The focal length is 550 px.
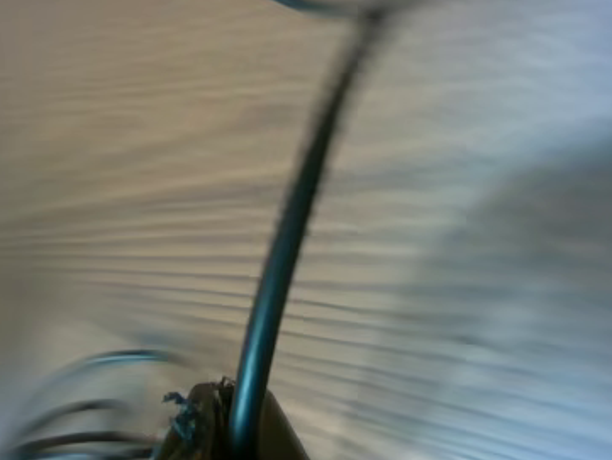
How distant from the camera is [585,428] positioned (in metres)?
0.172

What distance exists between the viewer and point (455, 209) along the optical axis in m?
0.177

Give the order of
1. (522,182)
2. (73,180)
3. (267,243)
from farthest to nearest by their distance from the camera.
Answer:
1. (73,180)
2. (267,243)
3. (522,182)

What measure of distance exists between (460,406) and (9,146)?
0.288m

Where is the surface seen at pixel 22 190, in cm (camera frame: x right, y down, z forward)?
(-17.5, -2.4, 32.2)

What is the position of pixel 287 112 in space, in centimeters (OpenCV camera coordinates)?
(-0.7, -4.3, 20.3)

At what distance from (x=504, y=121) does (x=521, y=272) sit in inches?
1.76

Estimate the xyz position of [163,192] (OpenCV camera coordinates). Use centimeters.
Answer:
(-6.6, -1.7, 25.0)

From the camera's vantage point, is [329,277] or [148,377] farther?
[148,377]

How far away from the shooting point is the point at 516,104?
0.527 feet

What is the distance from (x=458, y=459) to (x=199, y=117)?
0.161m

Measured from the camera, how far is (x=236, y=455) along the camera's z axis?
7.4 cm

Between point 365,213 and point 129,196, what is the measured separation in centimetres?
12.9

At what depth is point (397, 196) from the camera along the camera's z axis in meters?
0.187

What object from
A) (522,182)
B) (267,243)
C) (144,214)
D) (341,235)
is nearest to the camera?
(522,182)

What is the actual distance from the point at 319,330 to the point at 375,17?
0.116 meters

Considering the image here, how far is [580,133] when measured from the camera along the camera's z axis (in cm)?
15.4

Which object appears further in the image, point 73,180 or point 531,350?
point 73,180

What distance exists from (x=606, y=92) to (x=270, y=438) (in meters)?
0.128

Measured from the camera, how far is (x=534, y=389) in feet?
0.582

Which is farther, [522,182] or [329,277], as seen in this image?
[329,277]

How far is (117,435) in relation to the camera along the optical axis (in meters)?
0.321

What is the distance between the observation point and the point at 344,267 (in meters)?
0.205
